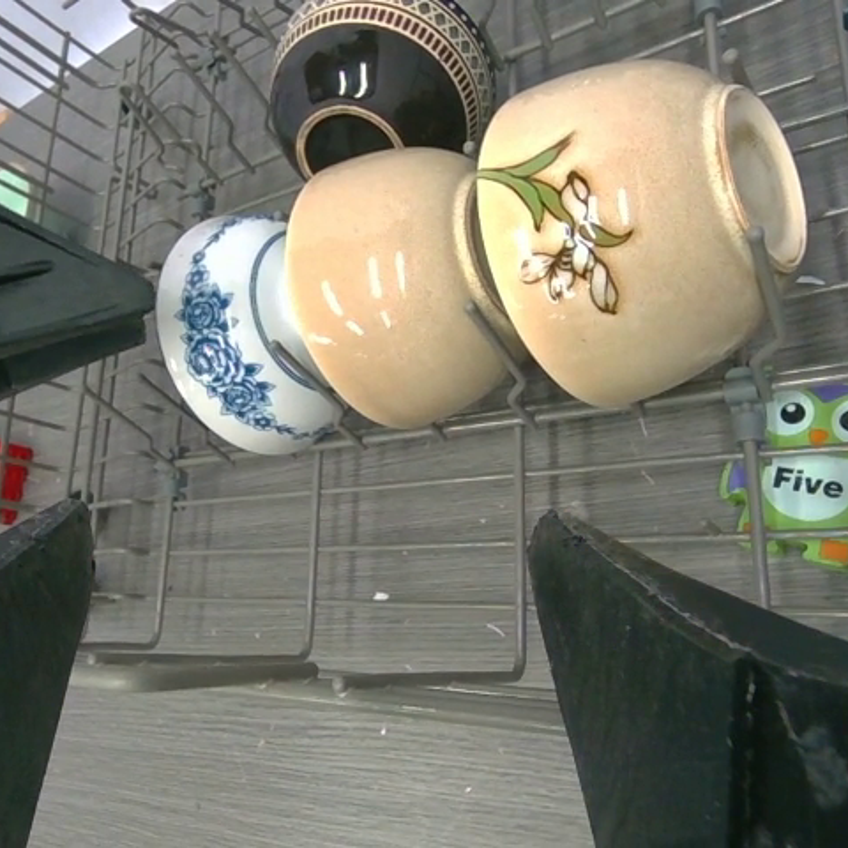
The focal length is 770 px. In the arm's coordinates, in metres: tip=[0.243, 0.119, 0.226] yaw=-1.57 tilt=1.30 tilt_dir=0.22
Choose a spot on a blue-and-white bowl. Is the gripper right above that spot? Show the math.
Blue-and-white bowl: pixel (221, 295)
Going straight down, the gripper lands at: (639, 623)
Offset right in the picture ≈ -0.112 m
Offset up in the picture ≈ 0.130 m
Picture right, in the arm's axes = (cos(yaw), sin(yaw)) = (cos(-1.57), sin(-1.57)) = (0.001, -1.000)
Picture up, in the arm's axes = (-sin(yaw), cos(yaw)) = (1.000, 0.001)
Move = offset right × picture right + offset up × picture up = -0.112 × (0.001, -1.000) + 0.130 × (1.000, 0.001) = (0.130, 0.112) m
New position = tip + move = (0.243, 0.119) + (0.130, 0.112) = (0.373, 0.231) m
Length of the move = √(0.130² + 0.112²) = 0.172 m
Lined up (within 0.02 m)? 0.172 ≥ 0.02, so no
